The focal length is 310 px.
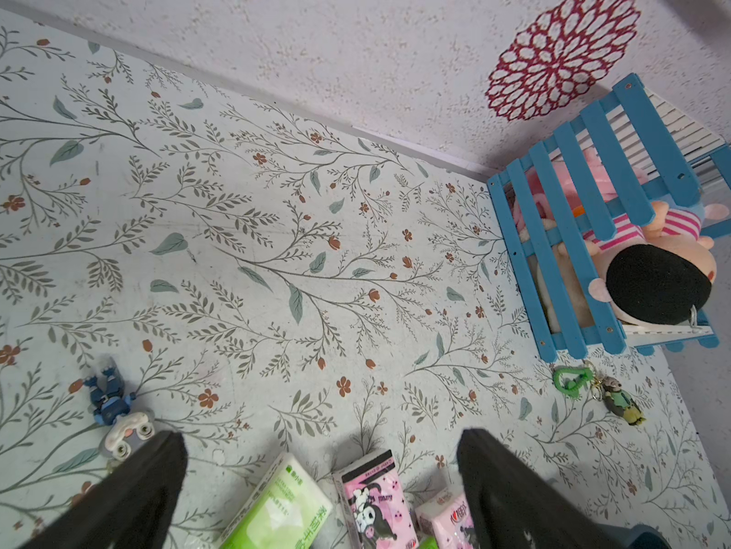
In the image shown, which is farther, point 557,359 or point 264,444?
point 557,359

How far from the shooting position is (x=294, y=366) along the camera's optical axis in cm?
29.4

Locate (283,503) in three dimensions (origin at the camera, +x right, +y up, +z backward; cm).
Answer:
(-6.4, -16.3, -22.9)

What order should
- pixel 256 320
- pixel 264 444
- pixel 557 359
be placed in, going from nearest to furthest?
pixel 264 444
pixel 256 320
pixel 557 359

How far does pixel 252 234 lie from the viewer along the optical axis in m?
0.319

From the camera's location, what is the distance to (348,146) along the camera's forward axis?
442 mm

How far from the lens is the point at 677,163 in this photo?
37.7 cm

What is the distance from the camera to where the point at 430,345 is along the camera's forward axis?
0.389m

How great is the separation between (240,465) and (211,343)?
0.322ft

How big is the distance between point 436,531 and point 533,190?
0.460 m

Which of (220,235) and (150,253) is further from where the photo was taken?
(220,235)

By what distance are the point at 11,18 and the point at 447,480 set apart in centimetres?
63.2

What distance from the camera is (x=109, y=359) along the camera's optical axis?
220 mm

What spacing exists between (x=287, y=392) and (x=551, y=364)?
40.7 cm

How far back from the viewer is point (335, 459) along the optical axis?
287 mm

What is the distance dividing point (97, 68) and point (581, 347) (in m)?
0.657

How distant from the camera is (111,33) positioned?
0.322 meters

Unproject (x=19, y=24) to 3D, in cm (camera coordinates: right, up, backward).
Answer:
(-35.0, 23.8, -26.7)

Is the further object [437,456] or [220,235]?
[437,456]

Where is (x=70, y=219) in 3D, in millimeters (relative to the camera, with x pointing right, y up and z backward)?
(-255, 45, -236)

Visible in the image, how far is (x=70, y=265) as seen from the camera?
0.740 feet

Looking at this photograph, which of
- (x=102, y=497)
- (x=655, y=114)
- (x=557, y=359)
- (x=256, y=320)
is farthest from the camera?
(x=557, y=359)

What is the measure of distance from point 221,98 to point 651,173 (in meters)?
0.570
